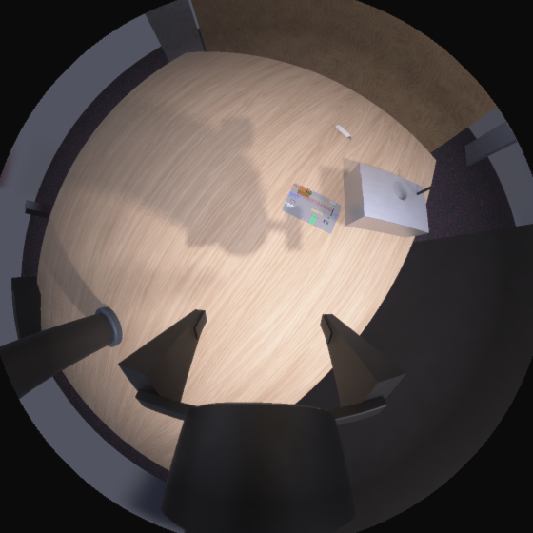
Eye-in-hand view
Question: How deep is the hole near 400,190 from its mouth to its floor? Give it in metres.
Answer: 0.010 m

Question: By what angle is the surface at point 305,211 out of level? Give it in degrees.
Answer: 0 degrees

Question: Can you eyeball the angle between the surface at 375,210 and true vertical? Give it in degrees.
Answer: 90 degrees

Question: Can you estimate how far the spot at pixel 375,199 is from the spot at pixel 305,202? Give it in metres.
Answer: 0.107 m

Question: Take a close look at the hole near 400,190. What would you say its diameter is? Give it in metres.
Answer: 0.032 m

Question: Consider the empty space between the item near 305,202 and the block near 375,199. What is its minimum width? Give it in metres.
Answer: 0.007 m

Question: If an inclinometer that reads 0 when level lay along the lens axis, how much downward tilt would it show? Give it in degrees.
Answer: 89 degrees

